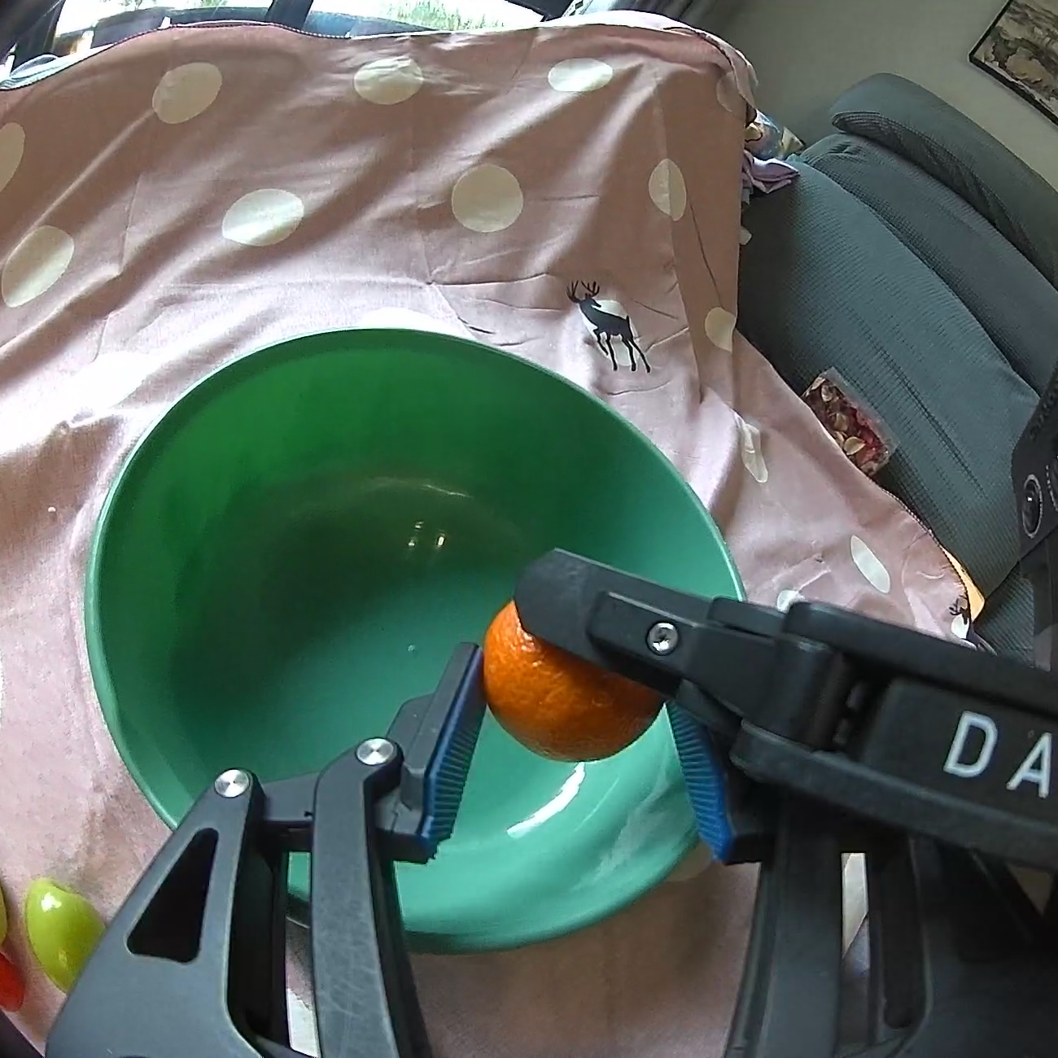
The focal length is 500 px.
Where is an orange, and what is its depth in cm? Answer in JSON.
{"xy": [569, 710], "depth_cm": 10.0}
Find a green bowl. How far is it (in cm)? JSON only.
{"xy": [338, 509], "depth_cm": 19.5}
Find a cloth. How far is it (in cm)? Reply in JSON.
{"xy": [320, 200], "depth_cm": 29.9}
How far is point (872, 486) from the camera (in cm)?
49.2
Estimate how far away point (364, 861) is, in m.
0.05
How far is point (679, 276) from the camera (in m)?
0.47
